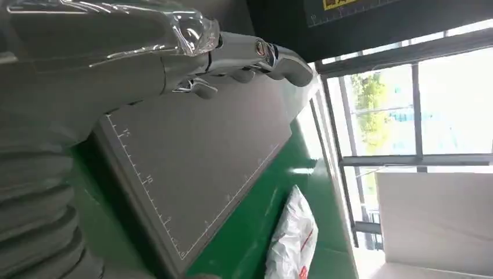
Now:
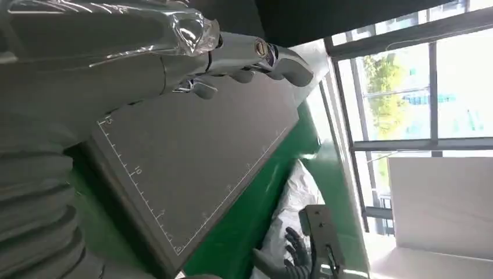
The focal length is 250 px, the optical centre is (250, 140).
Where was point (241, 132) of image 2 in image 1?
[240, 146]
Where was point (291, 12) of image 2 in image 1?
[286, 38]
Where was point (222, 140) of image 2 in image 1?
[223, 153]
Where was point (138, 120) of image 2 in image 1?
[150, 133]
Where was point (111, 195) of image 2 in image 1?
[124, 201]
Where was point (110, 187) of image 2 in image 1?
[124, 193]
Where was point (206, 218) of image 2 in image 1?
[207, 225]
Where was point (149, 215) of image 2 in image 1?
[158, 221]
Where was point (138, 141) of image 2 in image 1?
[149, 152]
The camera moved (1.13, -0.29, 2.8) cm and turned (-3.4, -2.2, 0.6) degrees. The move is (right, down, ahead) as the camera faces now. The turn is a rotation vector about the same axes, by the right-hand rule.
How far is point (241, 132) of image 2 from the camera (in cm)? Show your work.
Same point in image 1: (240, 146)
Lens distortion: small
With the camera's turn undone = (240, 146) rotated by (3.4, 2.2, -0.6) degrees = (250, 131)
Parallax in x = 250 − 241 = 9 px, too small to triangulate
Depth by eye ≈ 35.4 cm
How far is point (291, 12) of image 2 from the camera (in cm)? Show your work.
Same point in image 1: (286, 38)
Lens distortion: small
With the camera's turn undone = (286, 38) rotated by (3.4, 2.2, -0.6) degrees = (296, 19)
Parallax in y = 19 − 12 = 7 px, too small to triangulate
Depth by eye ≈ 34.7 cm
